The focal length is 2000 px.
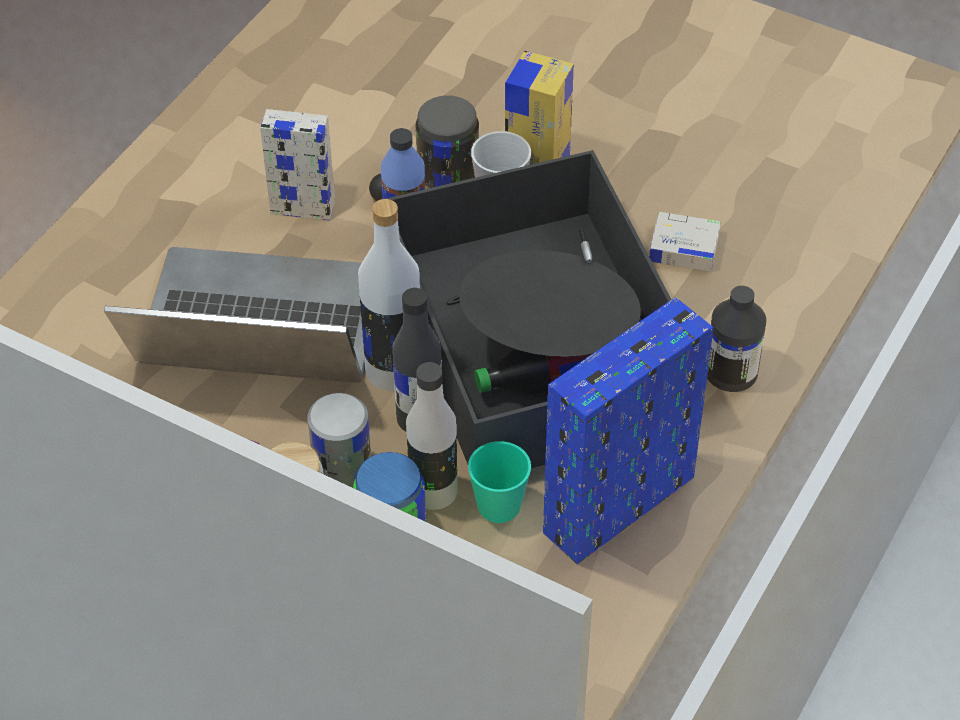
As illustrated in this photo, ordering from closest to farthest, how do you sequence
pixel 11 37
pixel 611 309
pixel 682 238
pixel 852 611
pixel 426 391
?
pixel 426 391 < pixel 611 309 < pixel 682 238 < pixel 852 611 < pixel 11 37

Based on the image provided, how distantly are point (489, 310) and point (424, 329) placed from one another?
0.463ft

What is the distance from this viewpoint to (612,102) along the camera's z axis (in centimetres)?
294.9

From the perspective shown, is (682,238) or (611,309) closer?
(611,309)

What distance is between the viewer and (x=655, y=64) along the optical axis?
300.2 cm

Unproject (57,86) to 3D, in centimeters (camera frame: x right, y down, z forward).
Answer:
(-83.2, -53.9, 393.0)

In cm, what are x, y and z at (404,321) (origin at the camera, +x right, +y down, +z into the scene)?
(-9.1, -4.7, 241.4)

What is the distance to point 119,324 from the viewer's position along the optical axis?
8.158 feet

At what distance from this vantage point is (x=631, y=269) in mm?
2657

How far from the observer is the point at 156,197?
282.6 centimetres

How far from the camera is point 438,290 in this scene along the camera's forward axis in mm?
2705

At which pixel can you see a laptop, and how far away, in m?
[255, 298], 2.684 m

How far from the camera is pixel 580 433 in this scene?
2.23 meters

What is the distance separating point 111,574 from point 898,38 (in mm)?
2242

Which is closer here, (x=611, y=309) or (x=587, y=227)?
(x=611, y=309)

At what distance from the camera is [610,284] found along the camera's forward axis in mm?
2595

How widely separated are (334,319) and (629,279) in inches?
15.69

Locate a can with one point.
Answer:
(340,435)

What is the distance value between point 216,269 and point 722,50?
859mm
